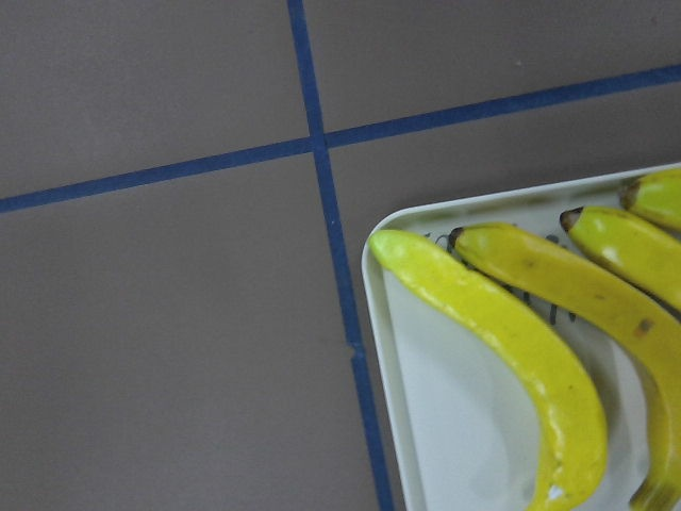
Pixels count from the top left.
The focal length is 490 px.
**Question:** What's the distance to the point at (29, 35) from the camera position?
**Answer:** About 34.5 cm

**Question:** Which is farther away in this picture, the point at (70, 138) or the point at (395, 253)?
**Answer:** The point at (70, 138)

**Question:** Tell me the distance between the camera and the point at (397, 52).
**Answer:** About 30.6 cm

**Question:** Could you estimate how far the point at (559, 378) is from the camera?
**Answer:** About 26.7 cm

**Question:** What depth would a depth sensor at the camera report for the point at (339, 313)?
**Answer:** About 31.8 cm

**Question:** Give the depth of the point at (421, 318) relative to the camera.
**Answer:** About 30.8 cm

